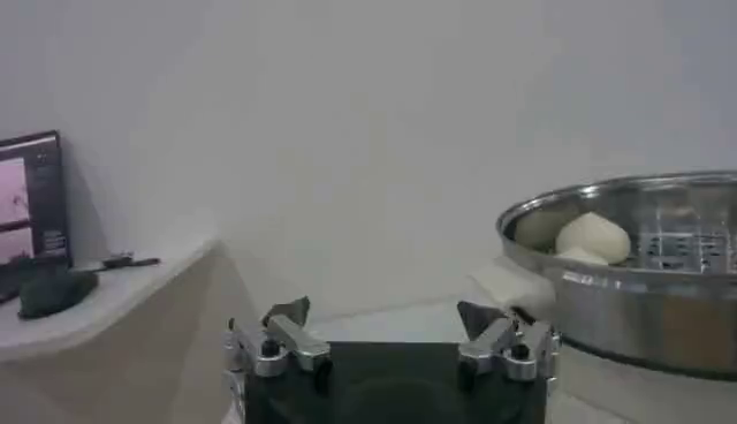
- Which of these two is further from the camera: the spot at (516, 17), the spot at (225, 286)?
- the spot at (225, 286)
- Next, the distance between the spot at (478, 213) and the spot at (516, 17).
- approx. 329 mm
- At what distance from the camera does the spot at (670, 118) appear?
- approx. 627 mm
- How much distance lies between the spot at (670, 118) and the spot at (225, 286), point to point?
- approx. 851 mm
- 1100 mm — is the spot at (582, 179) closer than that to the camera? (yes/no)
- yes
